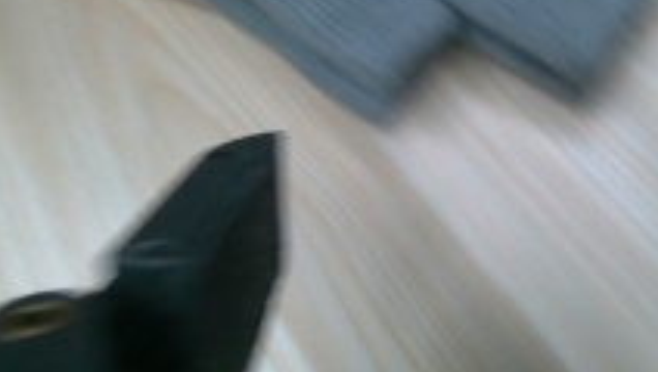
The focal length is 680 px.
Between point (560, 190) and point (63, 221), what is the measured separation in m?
0.117

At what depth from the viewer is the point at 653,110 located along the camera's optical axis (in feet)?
0.474

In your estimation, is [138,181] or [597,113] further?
[138,181]

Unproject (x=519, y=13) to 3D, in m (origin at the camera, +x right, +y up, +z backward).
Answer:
(0.045, 0.041, -0.152)

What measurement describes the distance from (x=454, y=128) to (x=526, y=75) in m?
0.022

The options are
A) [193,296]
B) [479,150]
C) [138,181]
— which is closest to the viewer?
[193,296]

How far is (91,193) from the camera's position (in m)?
0.174

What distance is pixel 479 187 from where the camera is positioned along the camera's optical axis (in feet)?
0.487

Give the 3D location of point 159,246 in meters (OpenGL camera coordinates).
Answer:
(-0.016, -0.006, -0.070)

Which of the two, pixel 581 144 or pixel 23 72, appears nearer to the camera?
pixel 581 144

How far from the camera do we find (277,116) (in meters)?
0.169

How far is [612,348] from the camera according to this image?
0.128 meters

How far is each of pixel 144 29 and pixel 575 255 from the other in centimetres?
12.9

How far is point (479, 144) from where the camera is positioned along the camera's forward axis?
6.00 inches

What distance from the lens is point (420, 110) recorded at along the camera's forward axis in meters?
0.160

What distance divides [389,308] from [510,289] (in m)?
0.025

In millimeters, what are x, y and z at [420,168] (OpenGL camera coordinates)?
(21, 4, -154)

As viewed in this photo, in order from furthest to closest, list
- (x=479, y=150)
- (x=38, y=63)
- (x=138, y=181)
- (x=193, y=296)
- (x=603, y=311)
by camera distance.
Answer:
(x=38, y=63) > (x=138, y=181) > (x=479, y=150) > (x=603, y=311) > (x=193, y=296)

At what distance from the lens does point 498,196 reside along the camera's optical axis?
5.77 inches

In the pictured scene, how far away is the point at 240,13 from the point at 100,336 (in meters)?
0.129

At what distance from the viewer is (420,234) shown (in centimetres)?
14.8

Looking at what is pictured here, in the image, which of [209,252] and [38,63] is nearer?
[209,252]

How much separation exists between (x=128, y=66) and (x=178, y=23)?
1.8 centimetres
